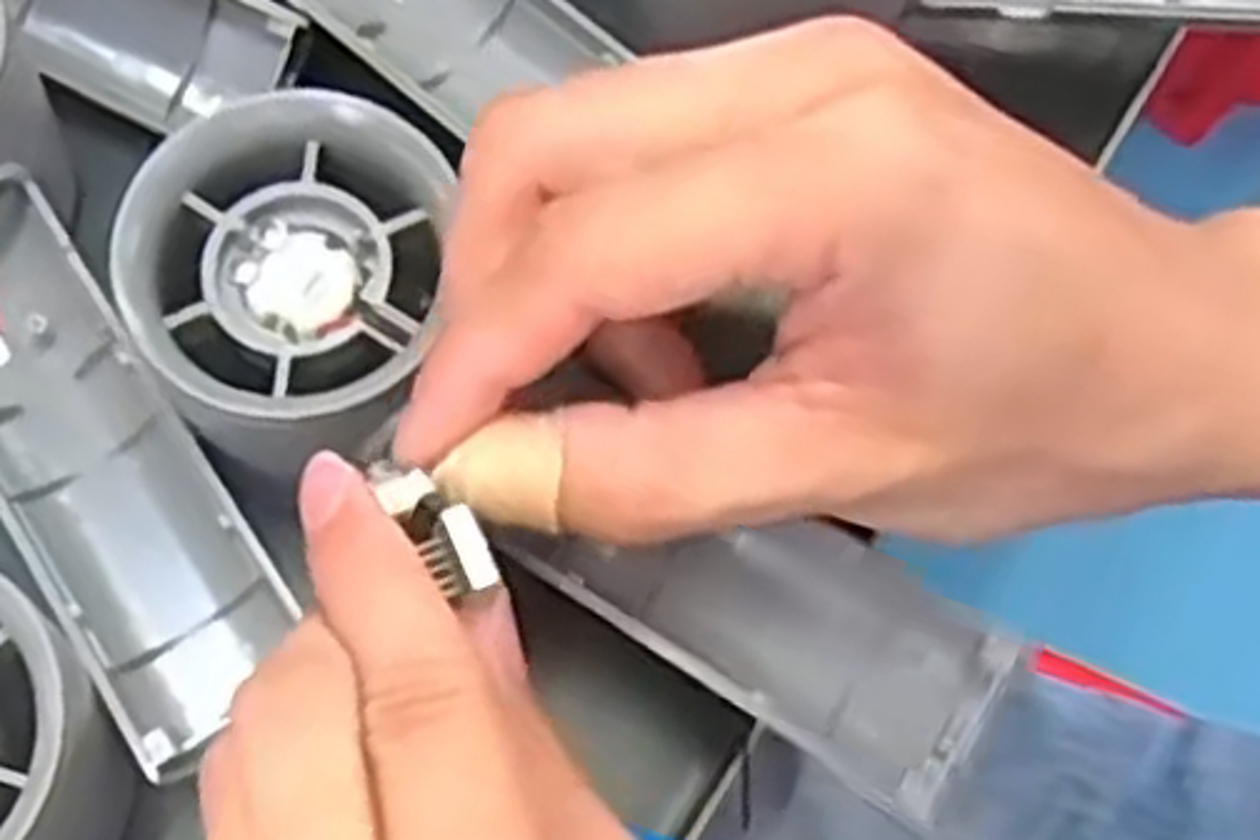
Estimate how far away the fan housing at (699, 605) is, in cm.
25.8
